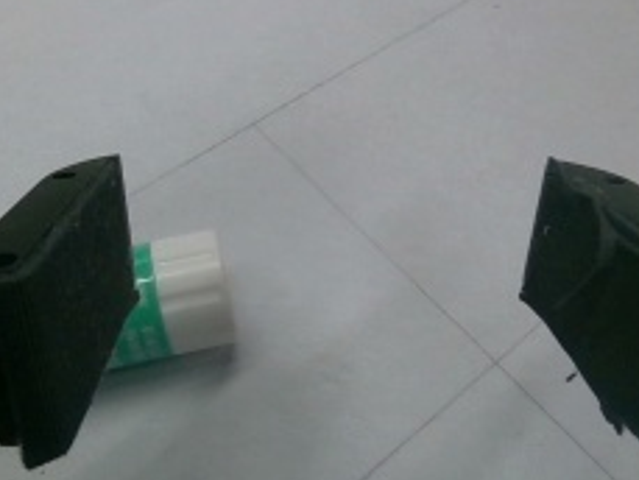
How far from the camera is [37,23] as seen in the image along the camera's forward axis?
195mm

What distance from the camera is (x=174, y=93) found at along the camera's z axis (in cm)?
18.0

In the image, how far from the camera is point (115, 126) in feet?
0.56

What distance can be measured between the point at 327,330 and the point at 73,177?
6.9cm

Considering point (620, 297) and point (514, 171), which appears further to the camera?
point (514, 171)

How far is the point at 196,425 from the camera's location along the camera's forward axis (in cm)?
12.8

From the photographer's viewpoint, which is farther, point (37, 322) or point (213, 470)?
point (213, 470)

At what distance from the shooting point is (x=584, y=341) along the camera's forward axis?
96mm

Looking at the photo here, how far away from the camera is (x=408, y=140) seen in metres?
0.17

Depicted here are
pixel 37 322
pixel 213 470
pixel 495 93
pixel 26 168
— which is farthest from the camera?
pixel 495 93

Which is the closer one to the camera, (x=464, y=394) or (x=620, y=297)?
(x=620, y=297)

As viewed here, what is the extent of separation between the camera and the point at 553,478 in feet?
0.41

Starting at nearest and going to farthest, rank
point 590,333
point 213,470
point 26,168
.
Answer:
point 590,333
point 213,470
point 26,168

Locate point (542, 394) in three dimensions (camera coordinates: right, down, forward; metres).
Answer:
(0.049, 0.034, 0.134)

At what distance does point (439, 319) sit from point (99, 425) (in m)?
0.08

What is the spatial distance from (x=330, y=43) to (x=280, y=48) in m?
0.02

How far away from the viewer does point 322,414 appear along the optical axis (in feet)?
0.43

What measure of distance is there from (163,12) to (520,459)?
16.9cm

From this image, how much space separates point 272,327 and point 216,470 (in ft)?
0.11

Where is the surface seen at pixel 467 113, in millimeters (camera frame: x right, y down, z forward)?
(43, -37, 179)

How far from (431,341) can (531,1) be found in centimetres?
13.1

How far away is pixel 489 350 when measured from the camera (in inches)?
5.49

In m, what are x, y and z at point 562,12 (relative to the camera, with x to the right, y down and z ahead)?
(0.079, -0.075, 0.204)
